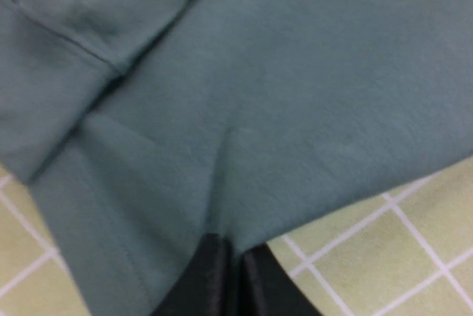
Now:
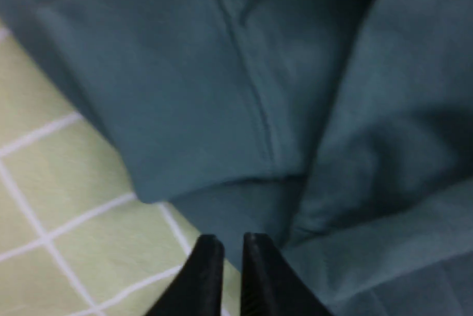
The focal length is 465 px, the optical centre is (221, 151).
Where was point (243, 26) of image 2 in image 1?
out of view
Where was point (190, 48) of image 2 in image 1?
out of view
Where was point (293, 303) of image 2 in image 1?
on the gripper
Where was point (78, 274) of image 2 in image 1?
out of view
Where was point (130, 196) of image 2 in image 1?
out of view
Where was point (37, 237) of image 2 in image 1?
out of view
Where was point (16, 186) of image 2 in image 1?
out of view
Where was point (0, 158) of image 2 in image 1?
out of view
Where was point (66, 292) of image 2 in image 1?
out of view
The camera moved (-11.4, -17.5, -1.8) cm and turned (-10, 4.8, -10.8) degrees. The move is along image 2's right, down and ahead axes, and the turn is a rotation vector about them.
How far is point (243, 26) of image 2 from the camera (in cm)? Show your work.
Same point in image 1: out of view, so can't triangulate
Depth by eye ≈ 16.4 cm
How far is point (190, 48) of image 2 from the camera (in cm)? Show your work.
Same point in image 1: out of view, so can't triangulate
Depth by eye ≈ 16.8 cm
